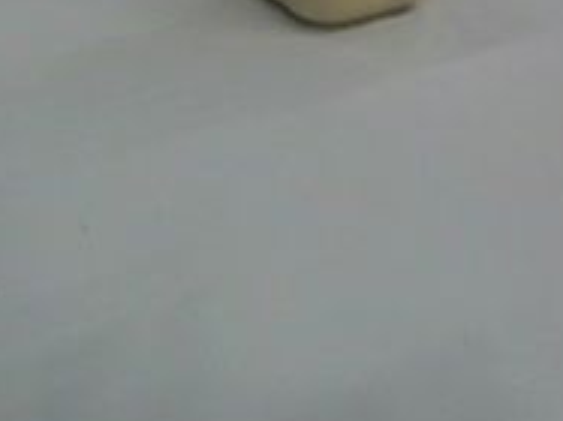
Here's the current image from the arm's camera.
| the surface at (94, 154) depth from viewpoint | 0.235 m |
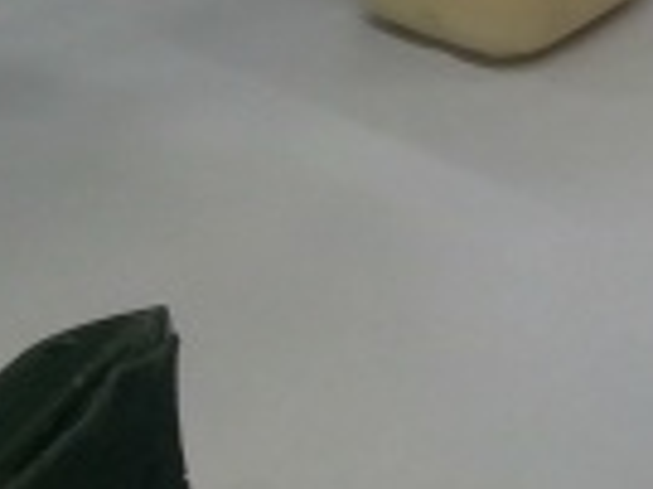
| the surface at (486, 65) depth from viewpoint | 0.330 m |
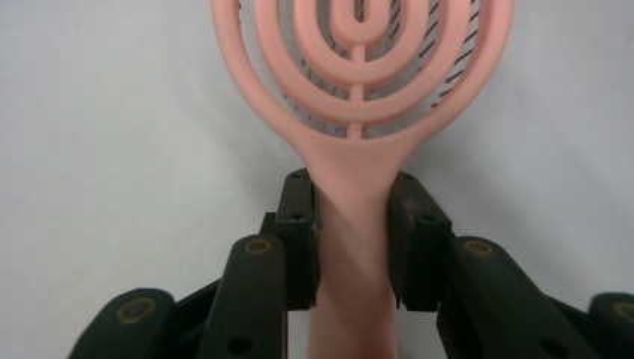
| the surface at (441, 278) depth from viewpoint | 0.073 m |
